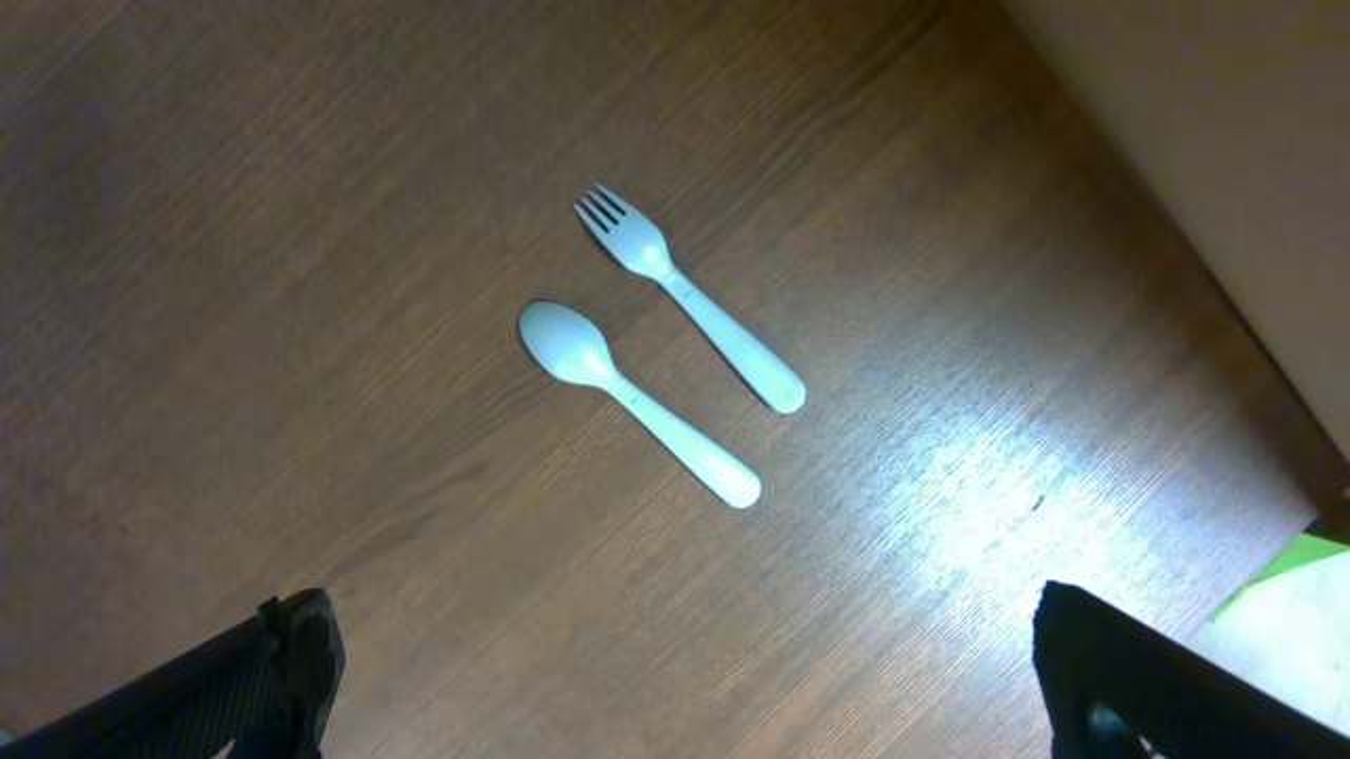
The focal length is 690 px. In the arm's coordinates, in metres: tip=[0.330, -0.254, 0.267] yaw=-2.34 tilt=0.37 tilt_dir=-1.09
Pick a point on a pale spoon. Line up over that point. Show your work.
Pale spoon: at (635, 401)
Going straight down, the gripper lands at: (608, 404)
Offset right in the image ≈ 0.015 m
Offset up in the image ≈ 0.002 m
Image right, in the arm's axes = (cos(yaw), sin(yaw)) = (cos(-2.34), sin(-2.34)) = (-0.696, -0.718)
Image up, in the arm's axes = (-sin(yaw), cos(yaw)) = (0.718, -0.696)
Move = offset right * image right + offset up * image up = 0.015 * (-0.696, -0.718) + 0.002 * (0.718, -0.696) = (-0.009, -0.012) m
Target = tip + move = (0.330, -0.254) + (-0.009, -0.012) = (0.321, -0.266) m
Length of the move = sqrt((-0.009)^2 + (-0.012)^2) = 0.015 m
Lined up already (within 0.02 m)? 0.015 < 0.02, so yes
